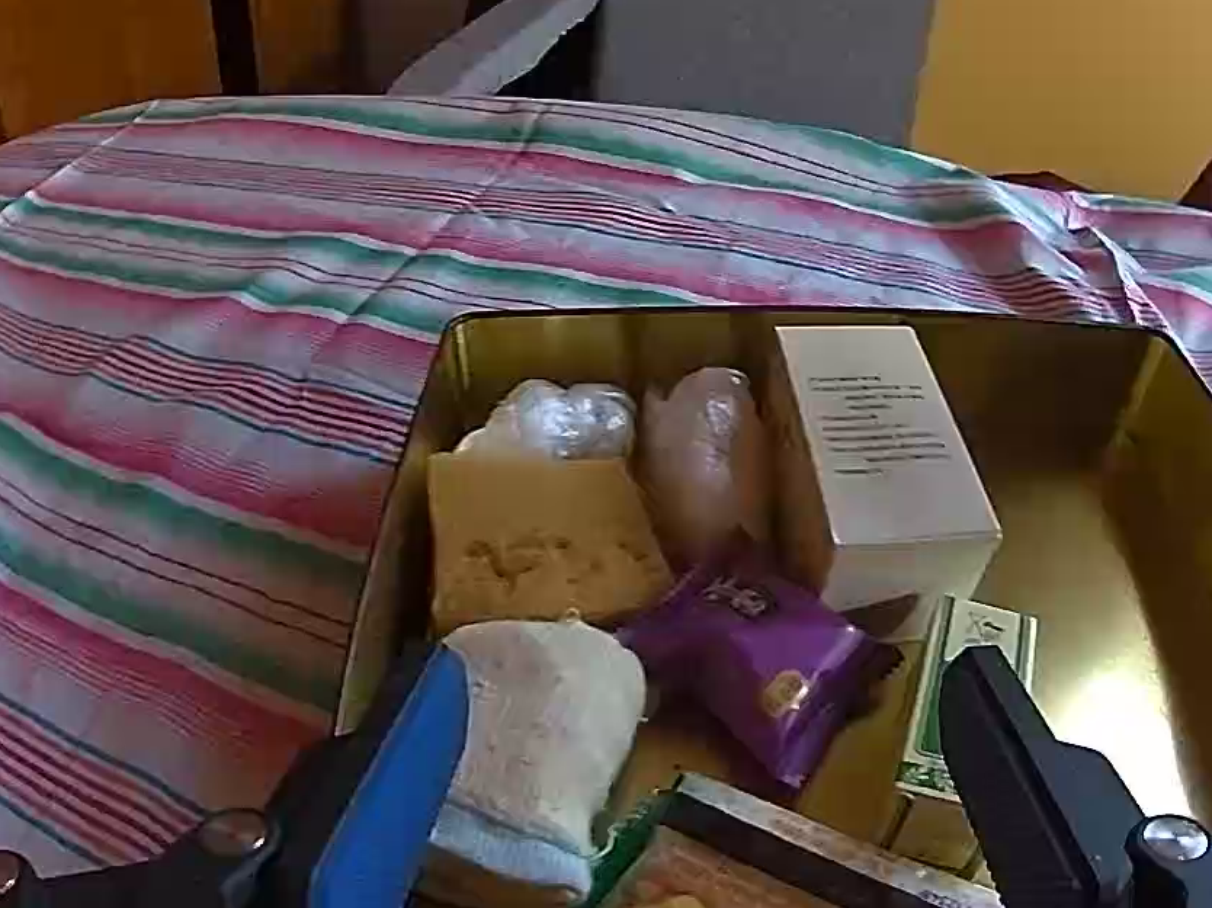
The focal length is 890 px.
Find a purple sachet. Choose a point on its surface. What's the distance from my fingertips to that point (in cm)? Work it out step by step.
Where the fingertips would meet: at (697, 651), depth ≈ 13.1 cm
Purple sachet: at (743, 644), depth ≈ 22.7 cm
Ahead = object depth − fingertip depth = 22.7 − 13.1 = 9.6 cm
Right of the fingertips ≈ 1.2 cm
Down from the fingertips ≈ 2.4 cm
Straight-line distance = √(ahead² + right² + down²) = √(9.6² + 1.2² + 2.4²) = 10.0 cm
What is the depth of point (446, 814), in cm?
17.2
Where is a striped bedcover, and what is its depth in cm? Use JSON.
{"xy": [16, 506], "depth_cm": 27.5}
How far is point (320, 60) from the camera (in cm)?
116.7
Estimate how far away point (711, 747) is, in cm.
23.1
